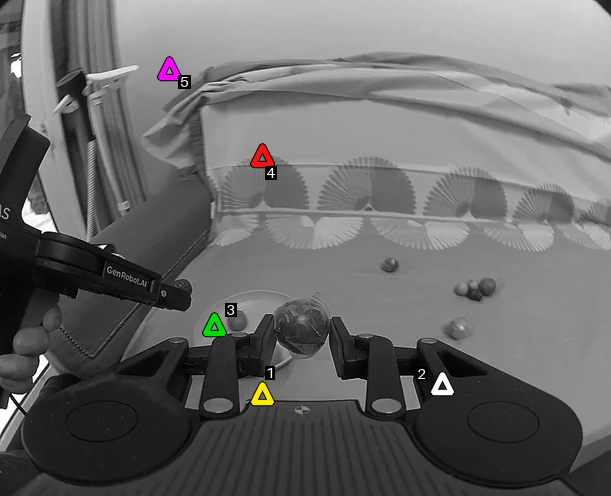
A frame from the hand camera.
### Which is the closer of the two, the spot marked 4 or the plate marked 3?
the plate marked 3

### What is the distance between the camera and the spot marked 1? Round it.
15 inches

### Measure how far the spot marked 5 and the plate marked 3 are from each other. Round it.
39 inches

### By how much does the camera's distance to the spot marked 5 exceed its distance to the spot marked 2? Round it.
31 inches

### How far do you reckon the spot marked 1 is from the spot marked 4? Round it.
25 inches

